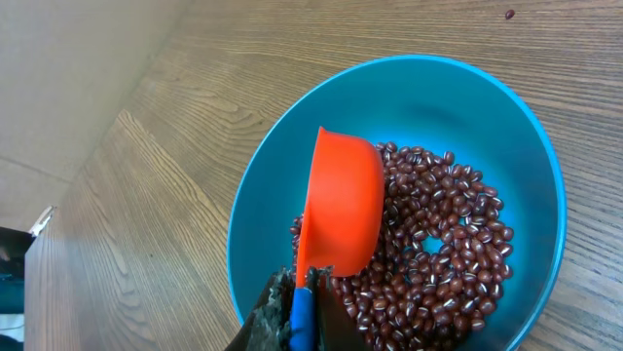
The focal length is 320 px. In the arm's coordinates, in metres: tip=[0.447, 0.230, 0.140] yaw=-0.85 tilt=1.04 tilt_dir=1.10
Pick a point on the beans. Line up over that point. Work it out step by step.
Beans: at (455, 261)
Where the gripper would land: (403, 314)
Error right in the image ≈ 0.027 m
Error up in the image ≈ 0.025 m
Image right, in the arm's axes = (cos(yaw), sin(yaw)) = (cos(-0.85), sin(-0.85)) = (0.660, -0.751)
Image up, in the arm's axes = (-sin(yaw), cos(yaw)) = (0.751, 0.660)
Move = error right · image right + error up · image up = 0.027 · (0.660, -0.751) + 0.025 · (0.751, 0.660) = (0.037, -0.004) m
New position = tip + move = (0.447, 0.230) + (0.037, -0.004) = (0.484, 0.226) m
Distance to move = √(0.037² + (-0.004)²) = 0.037 m
Lined up before moving (within 0.02 m)? 0.037 ≥ 0.02, so no
